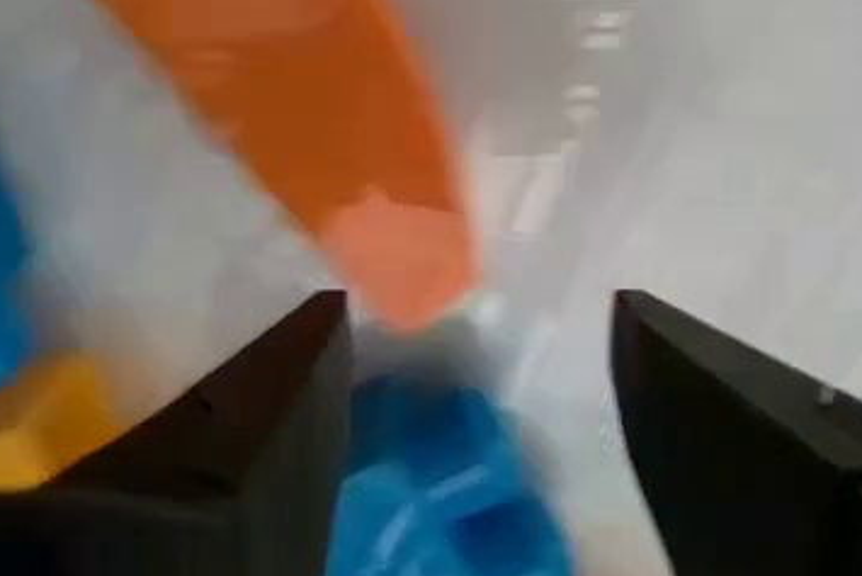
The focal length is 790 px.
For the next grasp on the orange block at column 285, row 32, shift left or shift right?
left
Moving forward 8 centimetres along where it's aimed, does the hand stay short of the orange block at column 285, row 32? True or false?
false
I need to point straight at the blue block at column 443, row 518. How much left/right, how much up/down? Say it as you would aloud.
zero centimetres left; seven centimetres down
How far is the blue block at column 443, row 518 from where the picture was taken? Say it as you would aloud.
seventeen centimetres
